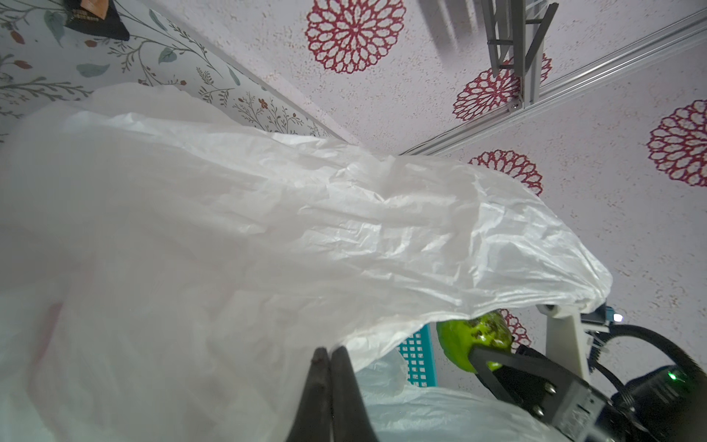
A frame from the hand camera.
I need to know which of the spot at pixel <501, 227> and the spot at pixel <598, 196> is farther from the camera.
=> the spot at pixel <598, 196>
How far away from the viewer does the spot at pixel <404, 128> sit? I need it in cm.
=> 68.6cm
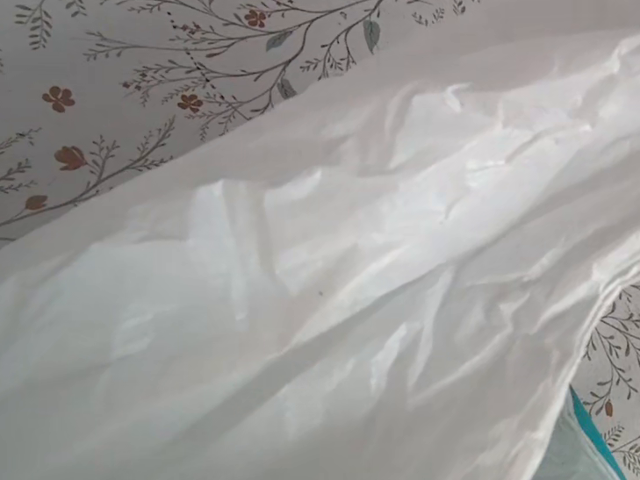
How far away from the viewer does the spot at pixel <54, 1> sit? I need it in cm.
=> 43.7cm
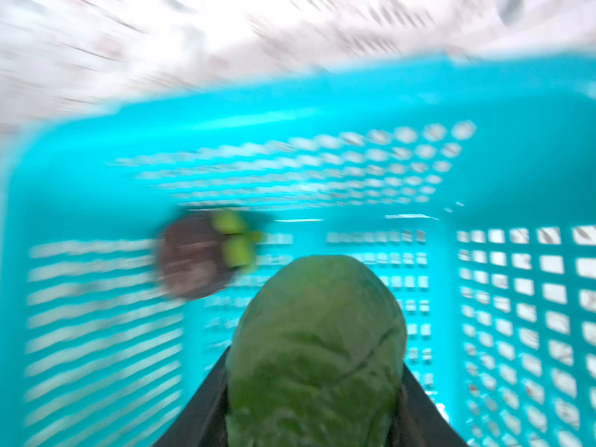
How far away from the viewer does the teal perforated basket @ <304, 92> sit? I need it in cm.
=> 8.8cm
